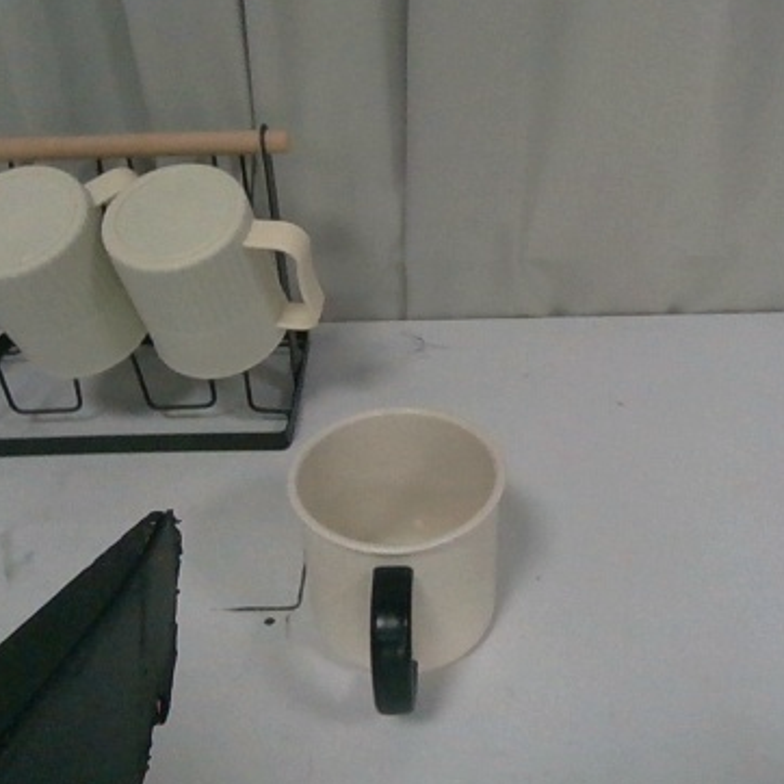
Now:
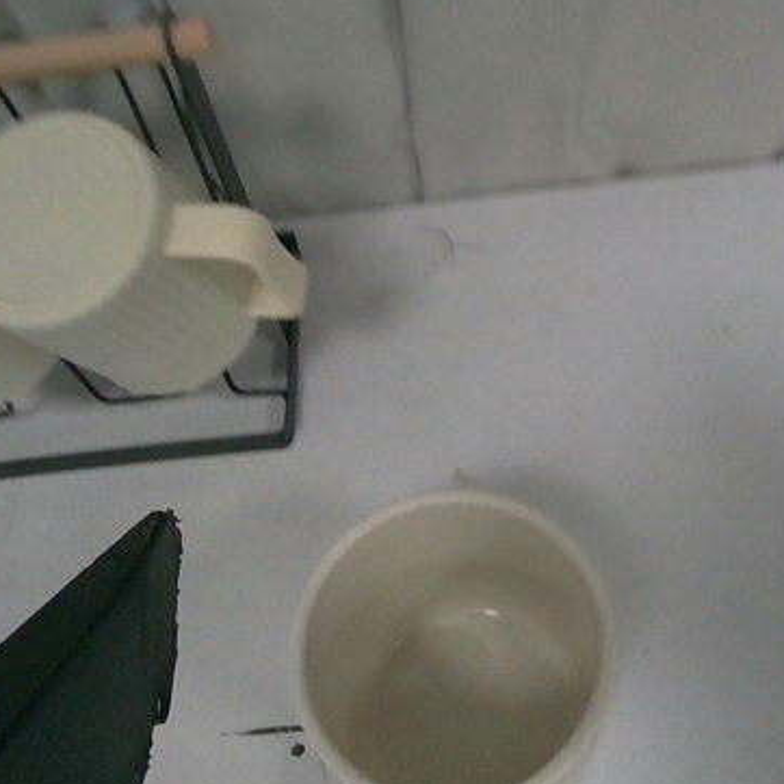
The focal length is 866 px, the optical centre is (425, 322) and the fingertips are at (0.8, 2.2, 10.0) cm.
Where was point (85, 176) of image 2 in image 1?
[203, 194]
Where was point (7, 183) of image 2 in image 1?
[153, 193]
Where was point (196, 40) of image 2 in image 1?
[278, 141]
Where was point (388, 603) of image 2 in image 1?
[352, 507]
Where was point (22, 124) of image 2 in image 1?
[165, 168]
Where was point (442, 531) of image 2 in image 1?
[399, 446]
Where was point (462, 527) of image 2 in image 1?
[413, 443]
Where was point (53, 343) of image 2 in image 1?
[157, 293]
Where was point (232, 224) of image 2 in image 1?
[287, 231]
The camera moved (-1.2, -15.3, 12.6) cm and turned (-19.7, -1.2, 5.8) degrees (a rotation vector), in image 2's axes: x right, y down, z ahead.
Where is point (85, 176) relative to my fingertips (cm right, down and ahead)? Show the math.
In image 1: (203, 194)
Lens distortion: small
Corrected for the turn = (203, 194) rotated by (19.7, 1.2, -5.8) degrees = (169, -112)
Disparity in y = -112 - 176 = -288 px
Pixels from centre = -112 - 322 = -434 px
Depth = (focal length · move down - pixels from centre · move ahead) / disparity = (866 · (-15.3) - (-434) · 12.6) / (-288) = (-13249.8 - (-5468.4)) / (-288) = -7781.4 / (-288) = 27.0 cm
Right of the camera = (x - centre x) · depth / focal length = (85 - 425) · 27.0 / 866 = -10.6 cm
Down from the camera = (y - centre y) · depth / focal length = (176 - 322) · 27.0 / 866 = -4.6 cm
From the fingertips = (right, down, depth) - fingertips = (-10.6, -4.6, 27.0) - (0.8, 2.2, 10.0) = (-11.4, -6.8, 17.0) cm
Between the fingers? no
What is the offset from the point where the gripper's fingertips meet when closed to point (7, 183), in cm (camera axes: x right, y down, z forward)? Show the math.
In image 1: (153, 193)
Lens distortion: small
Corrected for the turn = (153, 193) rotated by (19.7, 1.2, -5.8) degrees = (114, -107)
Disparity in y = -107 - 183 = -290 px
Pixels from centre = -107 - 322 = -429 px
Depth = (focal length · move down - pixels from centre · move ahead) / disparity = (866 · (-15.3) - (-429) · 12.6) / (-290) = (-13249.8 - (-5405.4)) / (-290) = -7844.4 / (-290) = 27.0 cm
Right of the camera = (x - centre x) · depth / focal length = (7 - 425) · 27.0 / 866 = -13.0 cm
Down from the camera = (y - centre y) · depth / focal length = (183 - 322) · 27.0 / 866 = -4.3 cm
From the fingertips = (right, down, depth) - fingertips = (-13.0, -4.3, 27.0) - (0.8, 2.2, 10.0) = (-13.8, -6.5, 17.0) cm
Between the fingers? no
